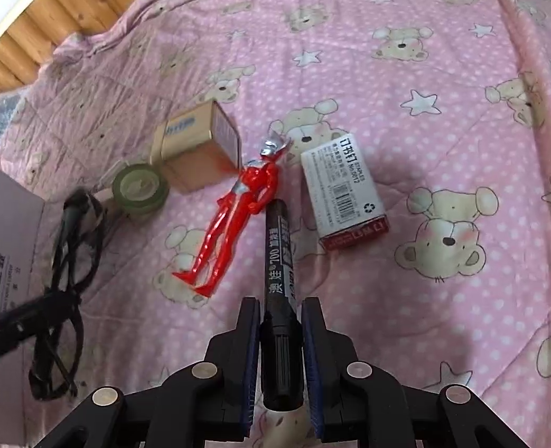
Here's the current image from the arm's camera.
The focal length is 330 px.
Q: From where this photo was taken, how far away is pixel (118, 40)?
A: 0.502 m.
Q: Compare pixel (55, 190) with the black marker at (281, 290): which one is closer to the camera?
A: The black marker at (281, 290), I think.
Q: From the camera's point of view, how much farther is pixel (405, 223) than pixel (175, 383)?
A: The gap is 0.104 m.
